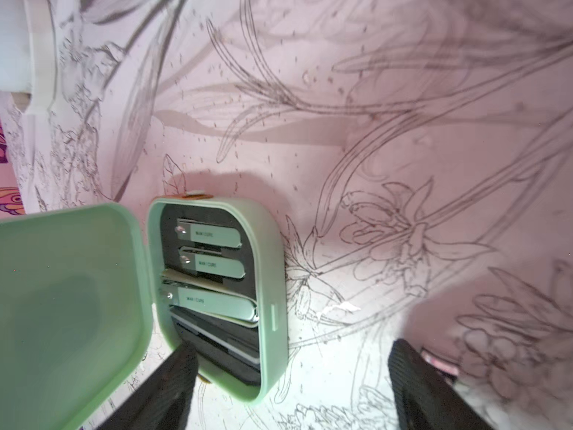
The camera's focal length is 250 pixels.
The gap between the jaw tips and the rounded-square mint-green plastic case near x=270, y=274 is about 36 mm.
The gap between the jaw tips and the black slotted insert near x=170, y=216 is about 116 mm.
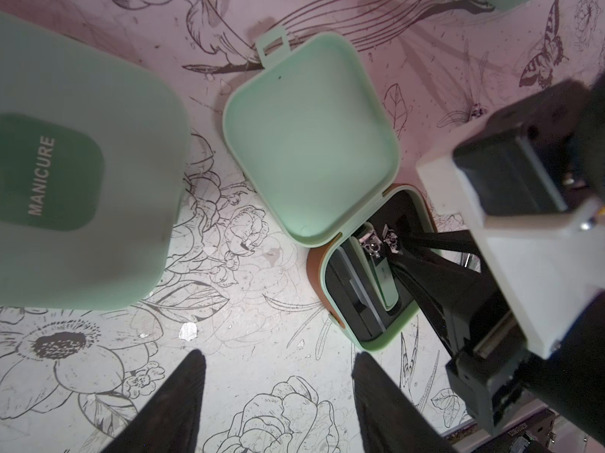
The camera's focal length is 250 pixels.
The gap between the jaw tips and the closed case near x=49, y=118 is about 129 mm.
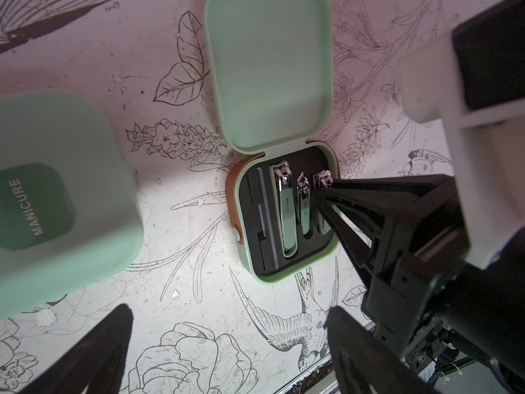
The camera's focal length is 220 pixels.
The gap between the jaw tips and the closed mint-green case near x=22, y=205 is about 124 mm.
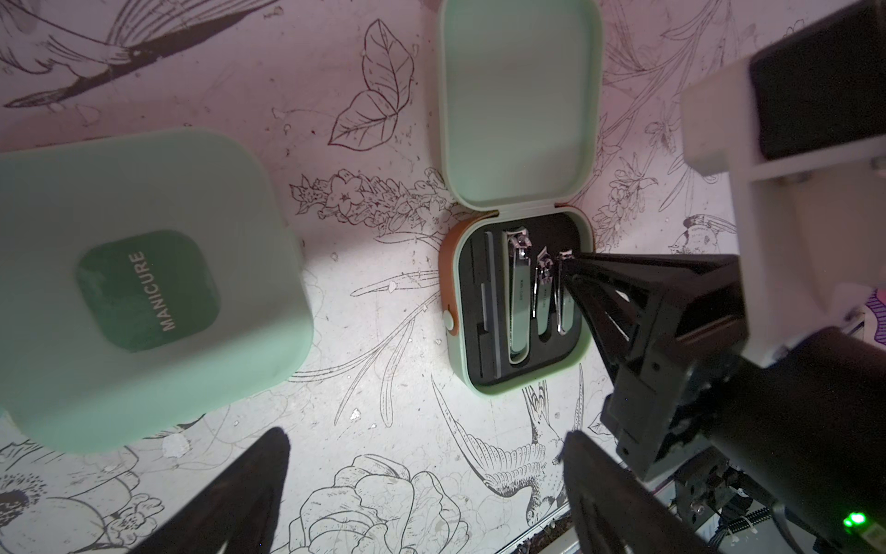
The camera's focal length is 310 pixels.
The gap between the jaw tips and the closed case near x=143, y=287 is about 121 mm.
